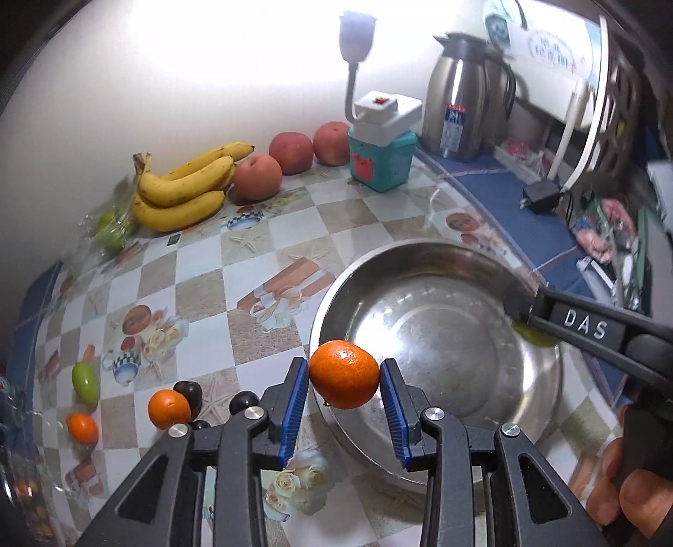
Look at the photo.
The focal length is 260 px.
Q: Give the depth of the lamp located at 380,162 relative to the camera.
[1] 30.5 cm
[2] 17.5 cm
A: [1]
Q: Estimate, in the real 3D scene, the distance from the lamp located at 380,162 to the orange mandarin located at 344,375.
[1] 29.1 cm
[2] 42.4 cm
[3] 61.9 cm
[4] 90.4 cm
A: [1]
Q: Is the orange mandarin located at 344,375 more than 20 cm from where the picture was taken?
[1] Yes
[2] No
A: [2]
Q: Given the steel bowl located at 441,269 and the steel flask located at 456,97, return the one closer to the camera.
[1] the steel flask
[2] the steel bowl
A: [2]
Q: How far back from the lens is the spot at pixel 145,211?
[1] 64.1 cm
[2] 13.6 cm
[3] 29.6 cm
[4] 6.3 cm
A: [3]
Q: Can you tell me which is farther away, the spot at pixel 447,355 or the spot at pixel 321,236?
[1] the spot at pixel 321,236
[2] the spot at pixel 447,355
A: [1]
